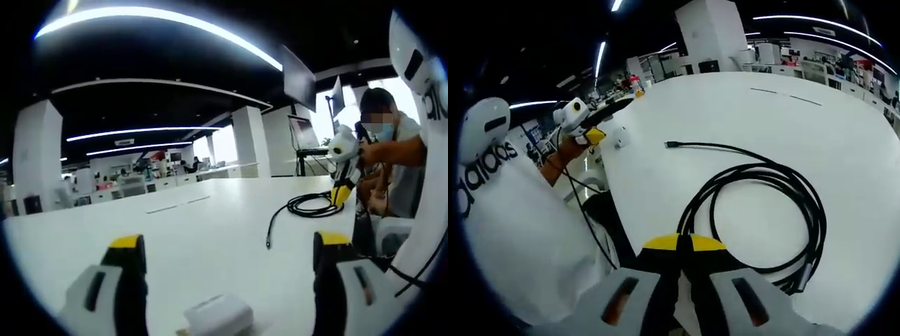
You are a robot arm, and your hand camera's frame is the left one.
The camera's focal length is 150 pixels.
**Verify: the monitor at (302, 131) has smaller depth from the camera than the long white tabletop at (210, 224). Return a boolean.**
false

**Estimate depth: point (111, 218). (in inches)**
approx. 16.9 in

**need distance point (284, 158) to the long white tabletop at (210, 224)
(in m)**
approx. 5.171 m

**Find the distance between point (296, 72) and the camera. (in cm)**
approx. 74.1 cm

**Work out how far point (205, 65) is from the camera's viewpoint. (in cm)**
approx. 238.9 cm

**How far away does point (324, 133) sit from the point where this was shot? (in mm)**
approx. 3727 mm

